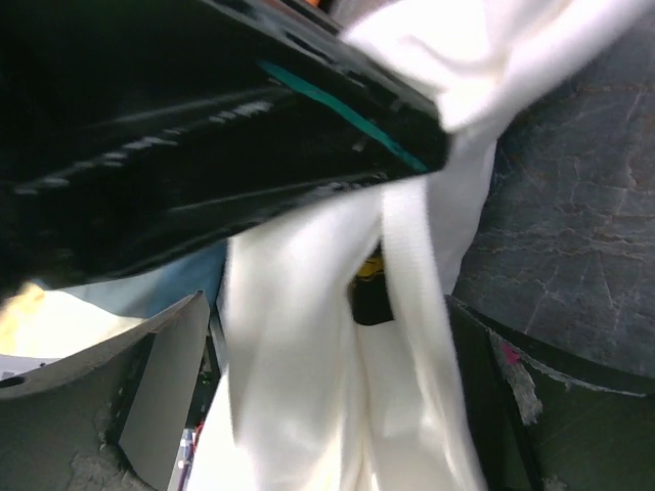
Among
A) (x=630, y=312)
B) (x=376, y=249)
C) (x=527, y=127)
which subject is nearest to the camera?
(x=376, y=249)

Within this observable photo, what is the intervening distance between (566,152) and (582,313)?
0.065 m

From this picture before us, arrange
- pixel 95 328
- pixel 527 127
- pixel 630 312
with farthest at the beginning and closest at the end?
pixel 95 328 > pixel 527 127 > pixel 630 312

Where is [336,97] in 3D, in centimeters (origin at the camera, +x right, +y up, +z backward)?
(0.2, 2.7, -7.4)

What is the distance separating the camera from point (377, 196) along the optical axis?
9.1 cm

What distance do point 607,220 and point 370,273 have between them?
9.6cm

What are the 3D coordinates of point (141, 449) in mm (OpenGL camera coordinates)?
(-44, -48, -94)

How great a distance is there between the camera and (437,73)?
0.075 metres

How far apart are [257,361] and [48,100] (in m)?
0.074

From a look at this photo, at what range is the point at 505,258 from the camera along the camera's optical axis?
17.5 cm

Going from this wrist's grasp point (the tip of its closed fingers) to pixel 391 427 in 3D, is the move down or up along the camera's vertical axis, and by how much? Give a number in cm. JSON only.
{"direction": "down", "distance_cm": 3.4}

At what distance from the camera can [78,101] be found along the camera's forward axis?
66mm

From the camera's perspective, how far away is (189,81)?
0.067 meters

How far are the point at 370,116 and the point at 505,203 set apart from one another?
0.128 m

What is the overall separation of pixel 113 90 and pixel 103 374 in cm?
5.4

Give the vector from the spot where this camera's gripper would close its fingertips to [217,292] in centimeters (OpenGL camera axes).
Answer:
(-15.4, -4.5, -42.7)

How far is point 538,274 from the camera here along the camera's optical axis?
160mm

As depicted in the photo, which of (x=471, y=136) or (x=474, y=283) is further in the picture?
(x=474, y=283)

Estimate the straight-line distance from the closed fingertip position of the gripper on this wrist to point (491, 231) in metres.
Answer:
0.091

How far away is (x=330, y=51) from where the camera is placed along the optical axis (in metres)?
0.069

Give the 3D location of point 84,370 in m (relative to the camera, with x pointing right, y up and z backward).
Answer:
(-0.048, -0.025, -0.079)

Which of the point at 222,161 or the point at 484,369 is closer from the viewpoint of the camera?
the point at 222,161

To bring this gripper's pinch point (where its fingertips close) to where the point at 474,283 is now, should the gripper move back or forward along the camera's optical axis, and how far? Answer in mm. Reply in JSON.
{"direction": "forward", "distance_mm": 37}

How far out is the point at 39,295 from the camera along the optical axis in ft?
1.737

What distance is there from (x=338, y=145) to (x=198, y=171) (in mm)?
28

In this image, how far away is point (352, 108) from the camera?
75mm

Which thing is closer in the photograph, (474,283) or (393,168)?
(393,168)
